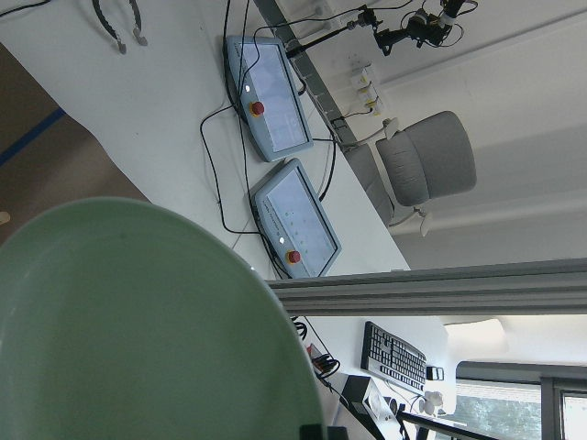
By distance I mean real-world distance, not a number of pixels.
Straight-line distance, the point at (253, 407) to the point at (149, 35): 80.3 cm.
Of the point at (94, 82) and the point at (205, 67), the one with the larger depth is the point at (205, 67).
The depth of the point at (149, 35) is 81.5 cm.
The camera sees the point at (253, 407) at a depth of 19.7 cm.
The segment joining the point at (418, 356) and the point at (94, 82) has a length of 133.0 cm.
